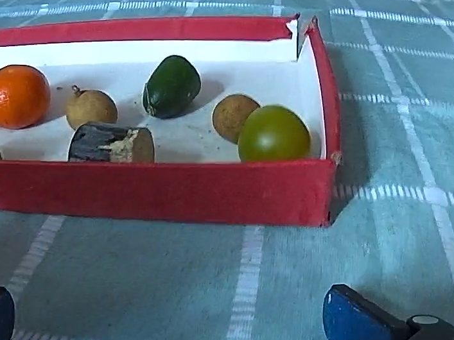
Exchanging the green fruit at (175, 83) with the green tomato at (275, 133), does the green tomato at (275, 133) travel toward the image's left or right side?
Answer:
left
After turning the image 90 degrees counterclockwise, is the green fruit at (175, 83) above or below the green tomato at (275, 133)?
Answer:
below
